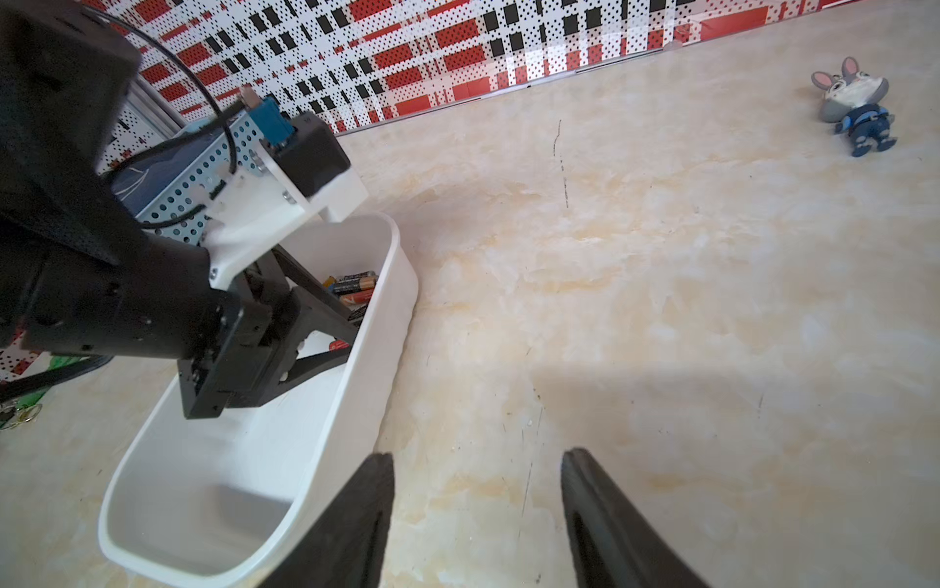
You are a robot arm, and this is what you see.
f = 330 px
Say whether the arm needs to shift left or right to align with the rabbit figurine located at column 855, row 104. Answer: Should be right.
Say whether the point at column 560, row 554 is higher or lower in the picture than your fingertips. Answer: The point at column 560, row 554 is lower in the picture.
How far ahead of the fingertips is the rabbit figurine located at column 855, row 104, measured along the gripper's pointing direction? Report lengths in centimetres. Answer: Estimated 22.5 cm.
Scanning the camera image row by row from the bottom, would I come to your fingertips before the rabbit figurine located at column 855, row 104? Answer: Yes.
